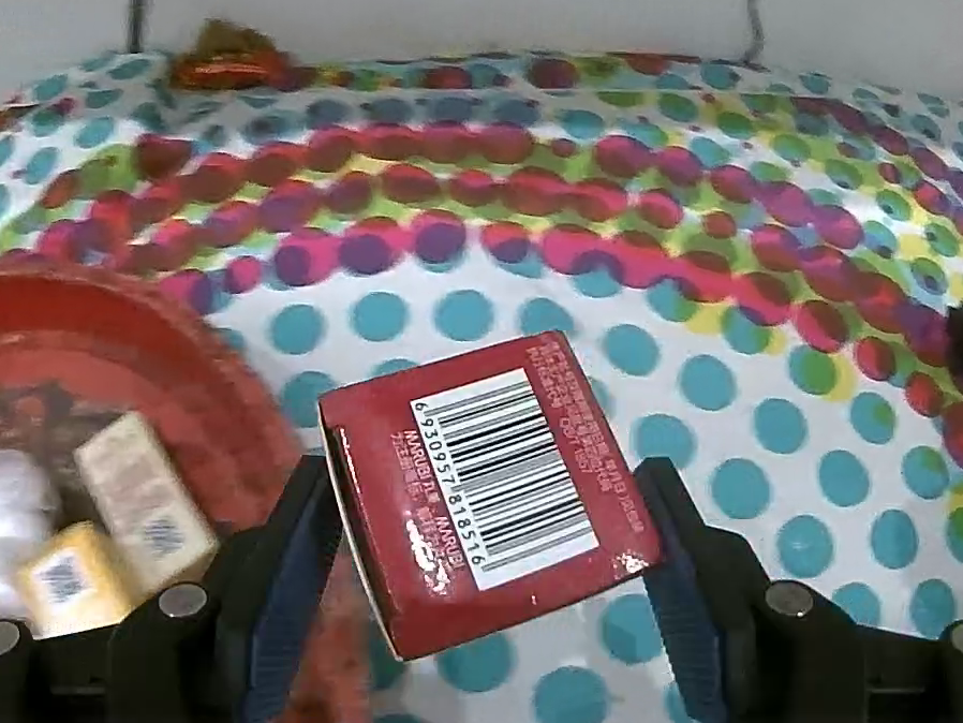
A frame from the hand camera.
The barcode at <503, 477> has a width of 2.0 centimetres.
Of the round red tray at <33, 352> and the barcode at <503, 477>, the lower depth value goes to the barcode.
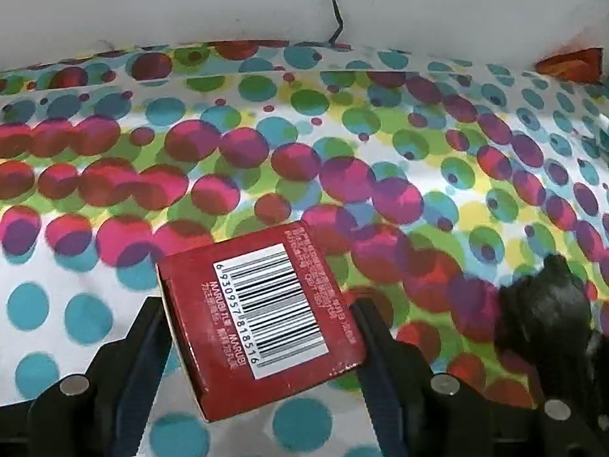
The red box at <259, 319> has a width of 4.5 centimetres.
